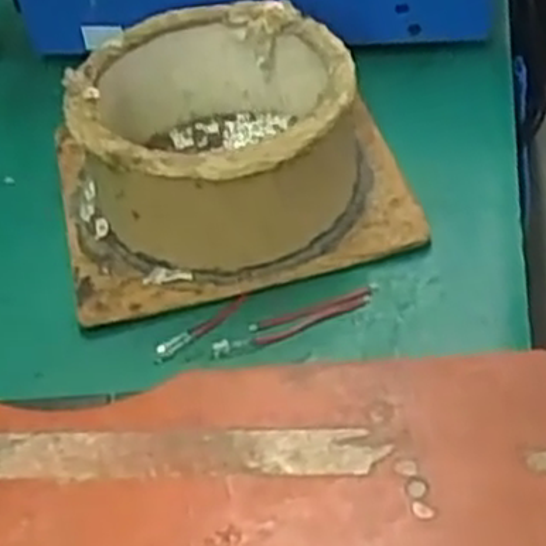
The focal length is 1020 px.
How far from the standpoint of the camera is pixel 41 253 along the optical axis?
0.337m

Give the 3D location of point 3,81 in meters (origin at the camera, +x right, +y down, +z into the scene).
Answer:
(-0.107, -0.077, 0.413)

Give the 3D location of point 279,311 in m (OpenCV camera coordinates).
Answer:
(0.002, 0.011, 0.307)

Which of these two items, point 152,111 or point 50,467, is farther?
point 152,111

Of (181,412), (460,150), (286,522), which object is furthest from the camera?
(460,150)

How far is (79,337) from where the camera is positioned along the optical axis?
0.307m

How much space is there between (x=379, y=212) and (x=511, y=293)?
53 millimetres

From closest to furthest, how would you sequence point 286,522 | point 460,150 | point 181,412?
point 286,522, point 181,412, point 460,150

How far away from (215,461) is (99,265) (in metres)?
0.110

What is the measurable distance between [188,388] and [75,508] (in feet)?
0.119

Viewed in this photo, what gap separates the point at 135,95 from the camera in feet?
1.139

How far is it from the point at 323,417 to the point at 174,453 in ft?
0.111

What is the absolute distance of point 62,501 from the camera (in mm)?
228

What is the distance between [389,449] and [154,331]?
0.103 metres

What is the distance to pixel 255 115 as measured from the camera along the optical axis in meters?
0.370

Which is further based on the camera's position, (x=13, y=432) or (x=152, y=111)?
(x=152, y=111)

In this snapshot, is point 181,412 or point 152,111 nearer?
point 181,412

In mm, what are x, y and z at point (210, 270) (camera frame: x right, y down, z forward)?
(-19, -1, 315)

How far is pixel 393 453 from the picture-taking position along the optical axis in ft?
0.743

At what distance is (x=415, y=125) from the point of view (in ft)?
1.193

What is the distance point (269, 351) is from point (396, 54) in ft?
0.483

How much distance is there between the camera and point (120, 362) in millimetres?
302

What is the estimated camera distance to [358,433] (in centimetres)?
23.1
